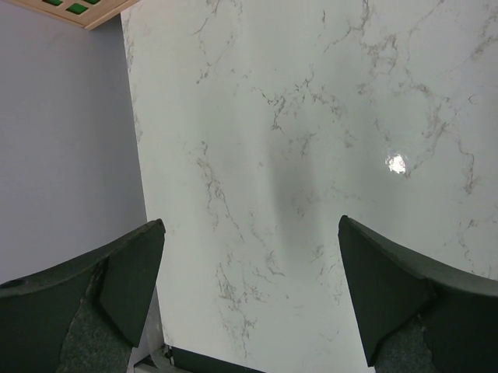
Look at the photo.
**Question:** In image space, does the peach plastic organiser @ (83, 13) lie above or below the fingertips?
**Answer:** Above.

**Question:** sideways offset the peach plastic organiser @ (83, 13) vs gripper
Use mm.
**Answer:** 171 millimetres left.

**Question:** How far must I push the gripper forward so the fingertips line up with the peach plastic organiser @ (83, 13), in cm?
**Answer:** 25.2 centimetres.

